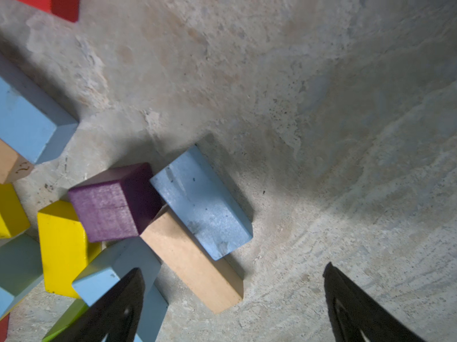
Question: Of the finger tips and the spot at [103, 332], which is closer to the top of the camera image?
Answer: The finger tips

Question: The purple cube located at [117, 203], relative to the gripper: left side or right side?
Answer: Left

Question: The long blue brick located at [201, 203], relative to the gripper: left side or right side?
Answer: Left

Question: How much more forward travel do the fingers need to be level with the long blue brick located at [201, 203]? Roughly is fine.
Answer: 1 inch

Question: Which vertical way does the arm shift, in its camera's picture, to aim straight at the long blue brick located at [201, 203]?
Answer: Up

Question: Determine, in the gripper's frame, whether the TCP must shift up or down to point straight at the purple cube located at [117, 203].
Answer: Up

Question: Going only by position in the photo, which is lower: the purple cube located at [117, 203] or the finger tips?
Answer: The finger tips

